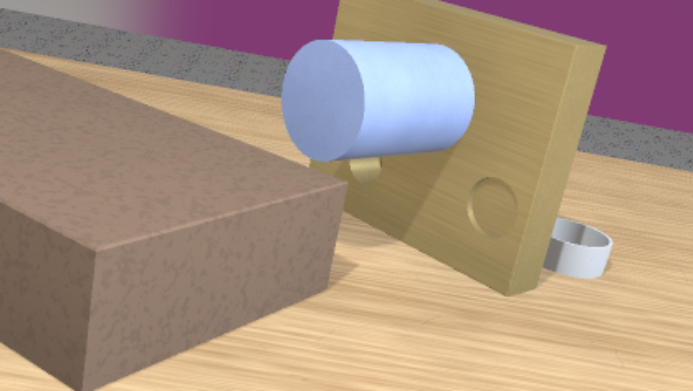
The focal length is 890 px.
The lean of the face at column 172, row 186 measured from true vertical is 90°.
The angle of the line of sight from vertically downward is 72°.
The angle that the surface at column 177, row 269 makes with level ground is 90°.
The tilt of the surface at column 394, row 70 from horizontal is 44°.
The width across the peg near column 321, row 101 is 5 centimetres.
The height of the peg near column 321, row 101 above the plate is 7 centimetres.
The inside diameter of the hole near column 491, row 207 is 3 centimetres.
